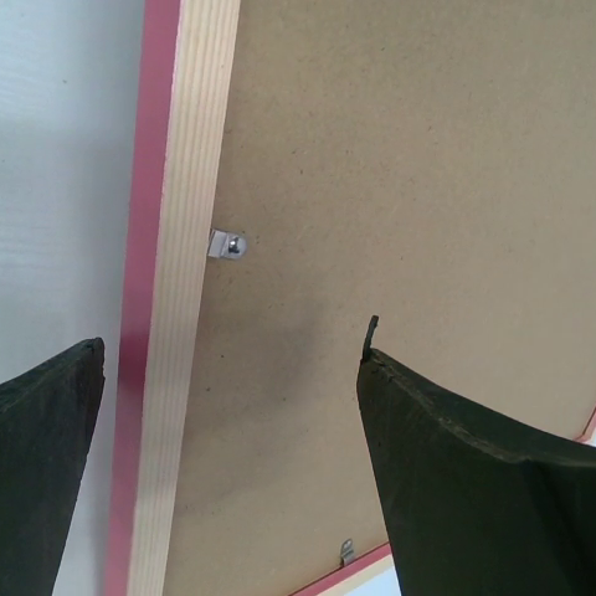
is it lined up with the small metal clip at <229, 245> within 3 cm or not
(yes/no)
Yes

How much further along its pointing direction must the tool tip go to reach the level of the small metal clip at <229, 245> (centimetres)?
Along where the gripper points, the separation between its tips and the small metal clip at <229, 245> is 3.0 cm.

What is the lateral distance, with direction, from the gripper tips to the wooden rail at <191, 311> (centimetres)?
Compared with the fingertips, the wooden rail at <191, 311> sits off to the side by 1.0 cm left.

